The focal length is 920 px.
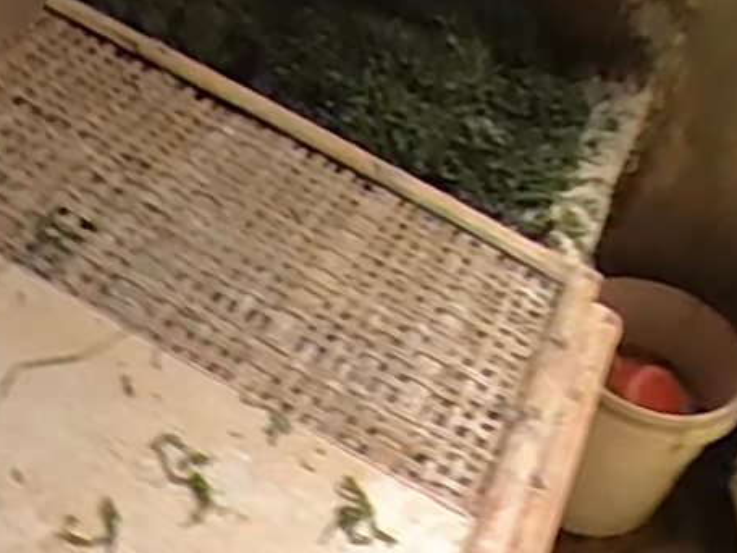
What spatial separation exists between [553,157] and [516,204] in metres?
0.093

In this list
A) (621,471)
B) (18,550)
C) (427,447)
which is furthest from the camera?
(621,471)

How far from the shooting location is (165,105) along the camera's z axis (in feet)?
3.125

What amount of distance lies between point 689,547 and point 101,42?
127.0 cm

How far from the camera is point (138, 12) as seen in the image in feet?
3.954

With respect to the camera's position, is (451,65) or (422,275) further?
(451,65)

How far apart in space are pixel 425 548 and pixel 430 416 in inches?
5.42

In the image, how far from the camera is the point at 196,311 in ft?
2.632

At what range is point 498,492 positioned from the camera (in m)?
0.782

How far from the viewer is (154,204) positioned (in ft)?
2.843

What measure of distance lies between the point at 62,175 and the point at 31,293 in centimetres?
14.5

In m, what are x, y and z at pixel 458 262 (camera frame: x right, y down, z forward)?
(0.092, -0.014, 0.960)

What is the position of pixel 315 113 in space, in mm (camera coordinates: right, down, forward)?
(-59, -181, 1045)

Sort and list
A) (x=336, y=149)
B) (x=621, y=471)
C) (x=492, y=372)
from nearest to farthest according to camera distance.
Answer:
1. (x=492, y=372)
2. (x=336, y=149)
3. (x=621, y=471)

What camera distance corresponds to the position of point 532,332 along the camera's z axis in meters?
0.943

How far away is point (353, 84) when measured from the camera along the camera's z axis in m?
1.049

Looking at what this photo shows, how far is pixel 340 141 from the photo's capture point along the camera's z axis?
0.993 metres

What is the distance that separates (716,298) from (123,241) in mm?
1090

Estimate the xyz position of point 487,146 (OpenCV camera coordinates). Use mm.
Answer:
(143, -157, 1143)

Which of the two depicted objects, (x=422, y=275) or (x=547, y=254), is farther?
(x=547, y=254)

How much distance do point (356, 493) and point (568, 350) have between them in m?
0.325

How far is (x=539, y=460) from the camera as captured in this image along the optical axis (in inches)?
32.73
